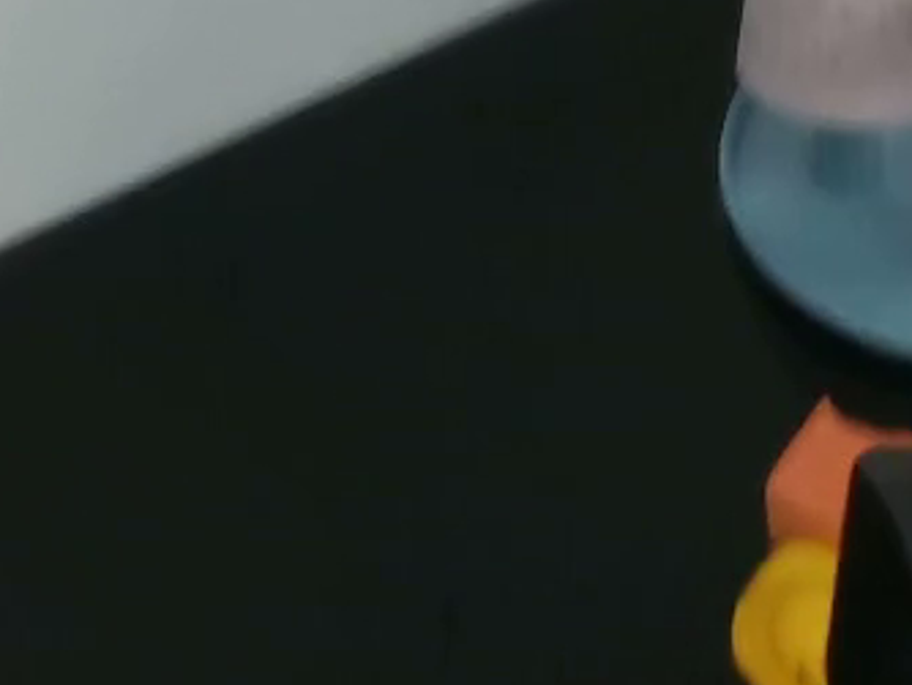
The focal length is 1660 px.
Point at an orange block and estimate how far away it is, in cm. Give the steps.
Position in the image: (812, 478)
Opposite edges: (771, 536), (873, 426)
Size in the image = √((873 − 771)² + (536 − 426)²) = 150 px
Physical size ≈ 4.7 cm
Depth = focal length × physical size ÷ size in the image = 1660 × 4.7 ÷ 150 = 52.0 cm
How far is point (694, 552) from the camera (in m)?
0.523
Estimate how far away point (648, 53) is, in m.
0.700
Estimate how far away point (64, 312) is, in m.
0.657
